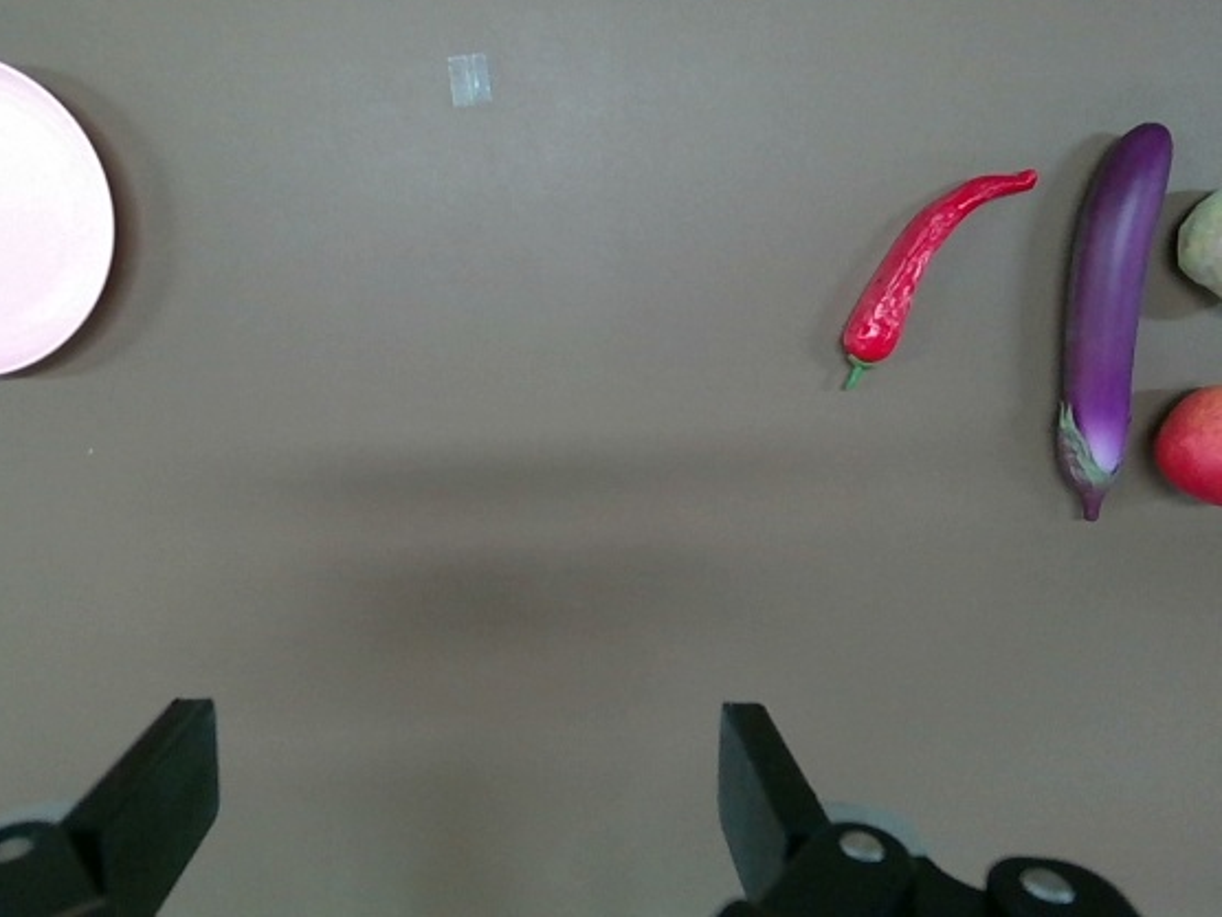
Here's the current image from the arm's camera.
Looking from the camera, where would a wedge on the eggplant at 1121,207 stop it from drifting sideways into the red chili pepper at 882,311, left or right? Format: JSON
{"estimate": "left"}
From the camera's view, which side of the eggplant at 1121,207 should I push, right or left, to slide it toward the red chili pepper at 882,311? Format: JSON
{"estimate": "right"}
